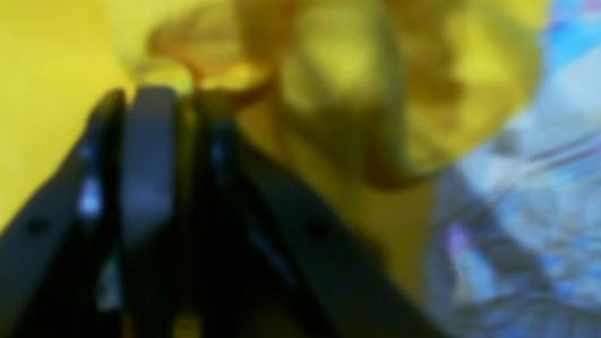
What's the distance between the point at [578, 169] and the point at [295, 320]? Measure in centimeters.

12.1 cm

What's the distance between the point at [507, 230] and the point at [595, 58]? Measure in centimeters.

4.9 cm

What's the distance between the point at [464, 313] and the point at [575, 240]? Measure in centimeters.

3.5 cm

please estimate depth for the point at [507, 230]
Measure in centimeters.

17.0 cm

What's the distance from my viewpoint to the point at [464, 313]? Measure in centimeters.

16.7 cm

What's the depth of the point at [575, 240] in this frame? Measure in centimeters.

17.5 cm

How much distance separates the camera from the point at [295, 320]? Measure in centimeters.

7.6 cm

